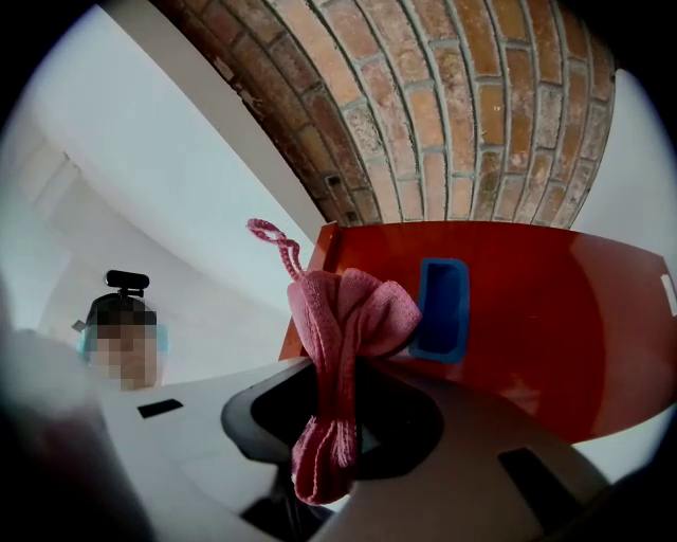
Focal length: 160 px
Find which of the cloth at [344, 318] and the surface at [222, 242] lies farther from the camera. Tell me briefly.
the surface at [222, 242]
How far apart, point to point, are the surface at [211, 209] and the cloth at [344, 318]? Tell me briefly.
Approximately 519 mm.
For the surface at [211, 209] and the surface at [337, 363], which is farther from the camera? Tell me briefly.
I'd go with the surface at [211, 209].
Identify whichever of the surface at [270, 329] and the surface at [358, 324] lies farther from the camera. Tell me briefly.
The more distant is the surface at [270, 329].
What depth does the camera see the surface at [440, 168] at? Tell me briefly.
I'd say 253 mm.
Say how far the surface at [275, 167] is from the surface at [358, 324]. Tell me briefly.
They're about 342 mm apart.
